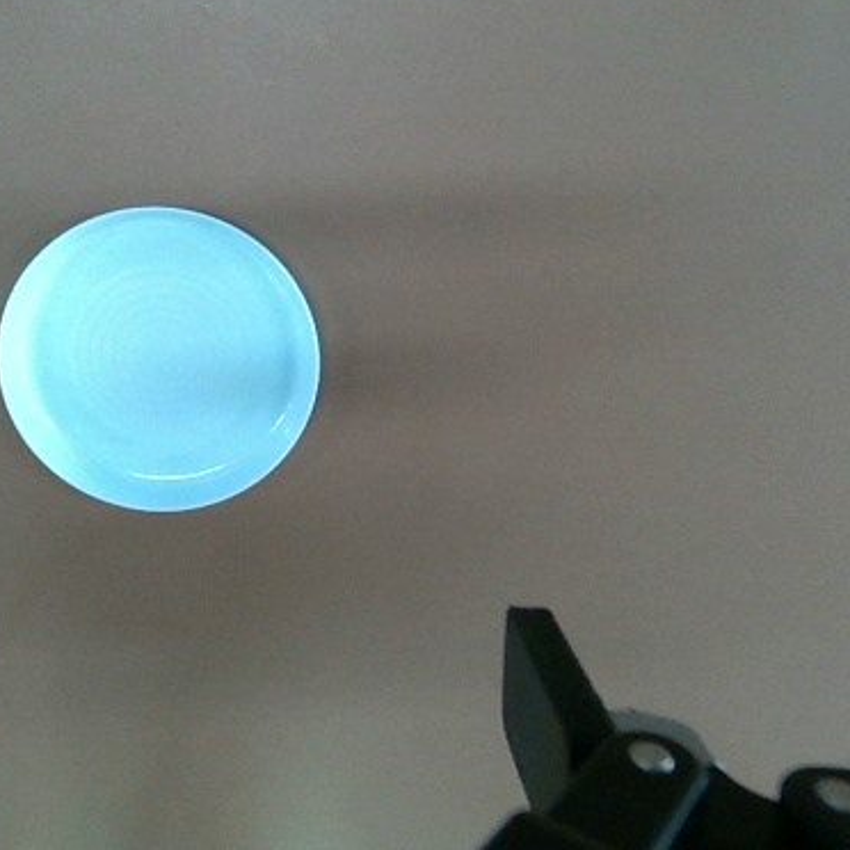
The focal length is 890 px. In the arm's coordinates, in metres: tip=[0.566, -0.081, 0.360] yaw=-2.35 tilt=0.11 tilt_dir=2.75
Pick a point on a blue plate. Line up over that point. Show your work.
Blue plate: at (156, 341)
Spot straight below the gripper: (260, 273)
Gap right in the picture ≈ -0.062 m
Gap up in the picture ≈ -0.041 m
Picture right, in the arm's axes = (cos(yaw), sin(yaw)) = (cos(-2.35), sin(-2.35)) = (-0.703, -0.711)
Picture up, in the arm's axes = (-sin(yaw), cos(yaw)) = (0.711, -0.703)
Move = gap right × picture right + gap up × picture up = -0.062 × (-0.703, -0.711) + (-0.041) × (0.711, -0.703) = (0.014, 0.073) m
Target = tip + move = (0.566, -0.081) + (0.014, 0.073) = (0.580, -0.008) m
Distance to move = √(0.014² + 0.073²) = 0.074 m
Lined up before the move (within 0.02 m)? 0.074 ≥ 0.02, so no
